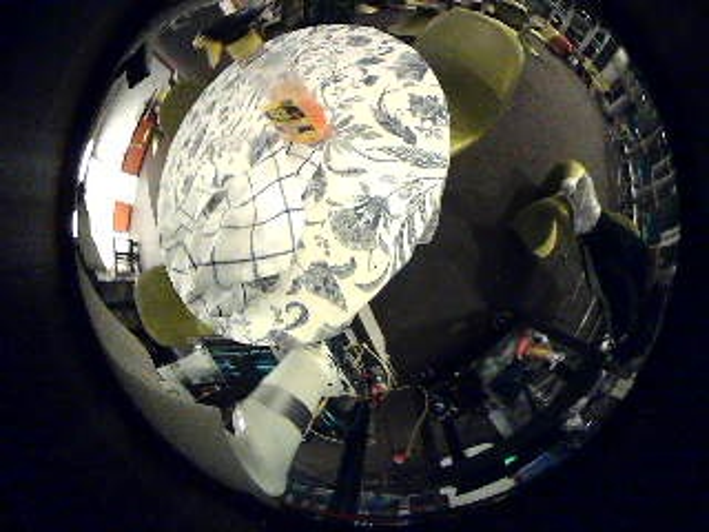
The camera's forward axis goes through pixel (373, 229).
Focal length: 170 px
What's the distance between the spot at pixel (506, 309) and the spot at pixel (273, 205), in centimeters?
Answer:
About 141.4 cm apart.
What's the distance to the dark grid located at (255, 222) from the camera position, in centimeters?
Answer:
I'd say 21.0 cm.
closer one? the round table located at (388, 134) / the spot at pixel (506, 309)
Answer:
The round table located at (388, 134) is closer to the camera.
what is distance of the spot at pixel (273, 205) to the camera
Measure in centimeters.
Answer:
Estimated at 21.9 cm.
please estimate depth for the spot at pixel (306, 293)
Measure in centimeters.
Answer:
It's roughly 23.0 cm from the lens.
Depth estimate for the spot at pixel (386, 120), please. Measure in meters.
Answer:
Approximately 0.257 m.
